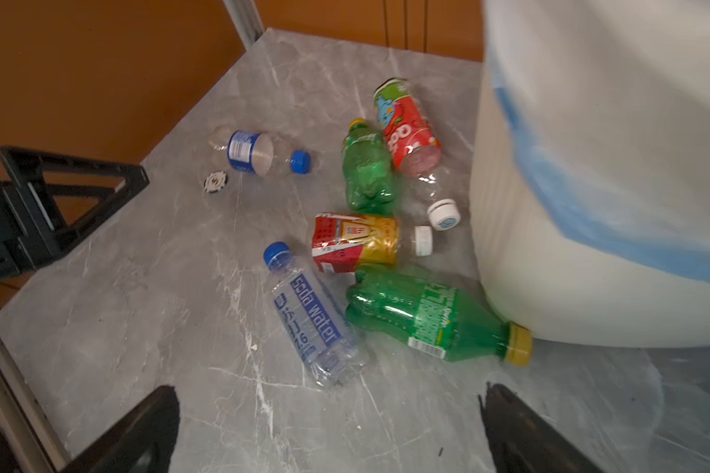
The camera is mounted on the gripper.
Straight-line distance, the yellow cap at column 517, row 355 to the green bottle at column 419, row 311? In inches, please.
3.3 inches.
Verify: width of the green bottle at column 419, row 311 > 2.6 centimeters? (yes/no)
Yes.
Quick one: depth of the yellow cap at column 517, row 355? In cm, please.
25.5 centimeters.
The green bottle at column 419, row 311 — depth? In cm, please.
27.1 centimeters.
